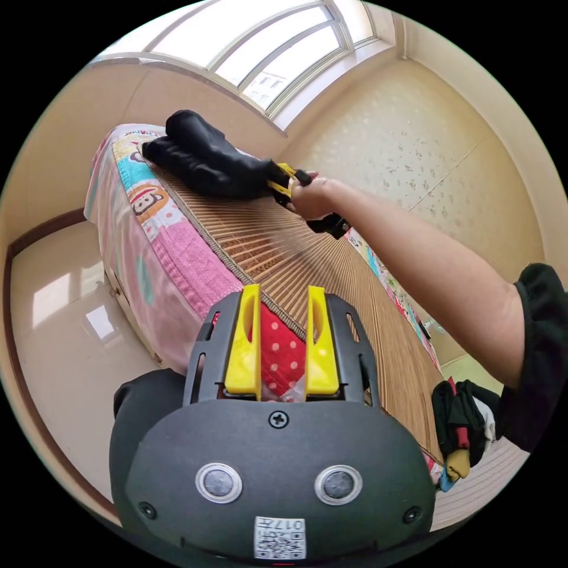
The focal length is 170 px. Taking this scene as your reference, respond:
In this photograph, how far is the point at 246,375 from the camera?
66mm

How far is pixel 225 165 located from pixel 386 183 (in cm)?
159.6

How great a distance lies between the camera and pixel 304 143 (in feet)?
4.359

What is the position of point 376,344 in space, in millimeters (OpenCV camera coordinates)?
(215, 128, 355)

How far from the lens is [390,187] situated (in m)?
1.182

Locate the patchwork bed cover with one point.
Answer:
[160,236]

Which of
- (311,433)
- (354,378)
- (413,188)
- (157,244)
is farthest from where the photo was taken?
(413,188)

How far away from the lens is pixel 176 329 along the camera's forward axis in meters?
0.206

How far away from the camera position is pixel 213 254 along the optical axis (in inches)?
7.85

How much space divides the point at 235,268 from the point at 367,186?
1629 mm

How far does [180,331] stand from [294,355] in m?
0.161

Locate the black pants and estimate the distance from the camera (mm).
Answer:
[201, 157], 206 mm

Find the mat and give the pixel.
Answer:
[296,254]

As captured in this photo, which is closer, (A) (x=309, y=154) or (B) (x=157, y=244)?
(B) (x=157, y=244)

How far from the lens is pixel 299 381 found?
0.185 metres

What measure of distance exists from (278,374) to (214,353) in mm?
131

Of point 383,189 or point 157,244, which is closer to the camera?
point 157,244

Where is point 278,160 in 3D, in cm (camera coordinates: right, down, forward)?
(-7.8, -137.1, 144.8)

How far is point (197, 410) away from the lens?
4.5 cm

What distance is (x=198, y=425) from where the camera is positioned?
0.041 m
